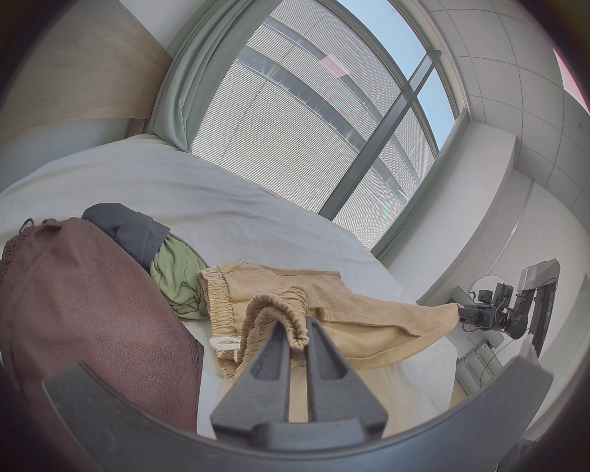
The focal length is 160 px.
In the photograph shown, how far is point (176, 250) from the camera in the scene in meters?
0.21

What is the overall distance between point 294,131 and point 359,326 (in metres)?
1.28

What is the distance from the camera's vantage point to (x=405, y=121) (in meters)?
1.21

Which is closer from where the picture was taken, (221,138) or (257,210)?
(257,210)

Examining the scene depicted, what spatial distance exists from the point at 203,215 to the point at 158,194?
0.447 feet

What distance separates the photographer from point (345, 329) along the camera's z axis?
0.311 feet

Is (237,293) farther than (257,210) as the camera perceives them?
No

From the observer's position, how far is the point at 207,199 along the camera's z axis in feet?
1.51

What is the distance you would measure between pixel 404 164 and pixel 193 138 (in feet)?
6.62

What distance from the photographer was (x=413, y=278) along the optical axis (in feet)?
5.33

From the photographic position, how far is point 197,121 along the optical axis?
2.345ft

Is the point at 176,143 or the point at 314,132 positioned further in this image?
the point at 314,132

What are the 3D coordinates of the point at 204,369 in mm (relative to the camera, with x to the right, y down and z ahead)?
(-108, 158, 139)

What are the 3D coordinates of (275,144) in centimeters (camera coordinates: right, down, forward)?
(-13.9, -68.3, 106.5)

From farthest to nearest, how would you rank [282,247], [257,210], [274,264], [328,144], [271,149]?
[328,144] > [271,149] > [257,210] > [282,247] > [274,264]

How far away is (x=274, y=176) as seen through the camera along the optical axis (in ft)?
3.98

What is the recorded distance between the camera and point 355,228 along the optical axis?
5.707 ft

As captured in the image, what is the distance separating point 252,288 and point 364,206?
1.65 metres

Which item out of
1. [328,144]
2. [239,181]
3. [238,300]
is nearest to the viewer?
[238,300]

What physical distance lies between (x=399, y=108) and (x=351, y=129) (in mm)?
572

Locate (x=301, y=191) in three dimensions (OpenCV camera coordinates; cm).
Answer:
(6.4, -40.2, 138.5)

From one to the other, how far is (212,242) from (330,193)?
1.37 m

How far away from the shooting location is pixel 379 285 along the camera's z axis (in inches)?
29.74
